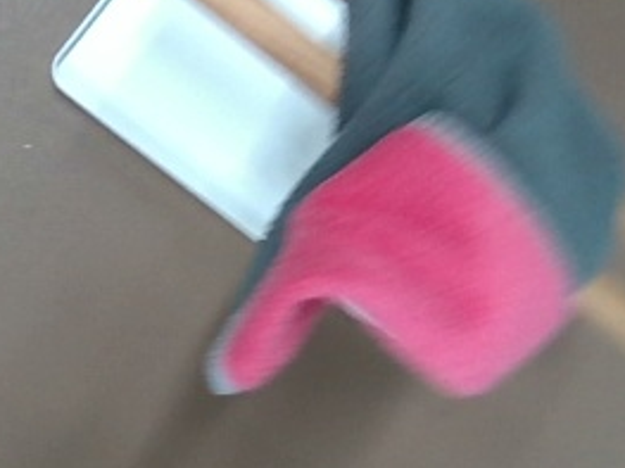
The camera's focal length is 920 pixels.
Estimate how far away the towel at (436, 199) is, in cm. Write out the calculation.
Actual size ≈ 8.8 cm
Edge pixels: (322, 157), (603, 260)
Size in the image = √((603 - 322)² + (260 - 157)²) = 299 px
Depth = focal length · actual size / size in the image = 920 · 8.8 / 299 = 27.1 cm
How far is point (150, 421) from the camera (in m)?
0.39
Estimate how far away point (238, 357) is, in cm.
23.4
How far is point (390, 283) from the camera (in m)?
0.23
